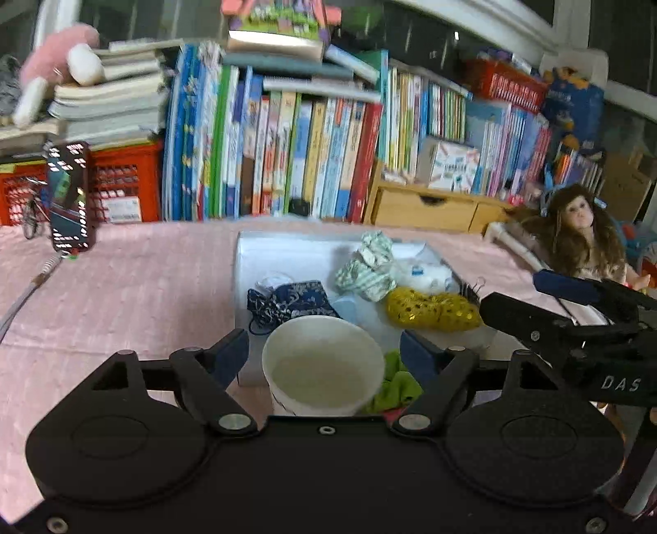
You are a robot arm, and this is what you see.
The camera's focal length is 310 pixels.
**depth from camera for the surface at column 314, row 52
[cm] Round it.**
The depth is 43 centimeters.

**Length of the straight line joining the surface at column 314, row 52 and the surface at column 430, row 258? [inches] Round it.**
Around 15 inches, point to point.

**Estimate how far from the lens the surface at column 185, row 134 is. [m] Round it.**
I'd say 0.41 meters.

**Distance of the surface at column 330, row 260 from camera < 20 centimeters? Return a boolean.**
false

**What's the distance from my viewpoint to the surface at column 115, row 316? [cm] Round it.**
The camera is 27 centimeters from the surface at column 115, row 316.

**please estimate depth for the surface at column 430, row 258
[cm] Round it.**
Around 46 centimeters.

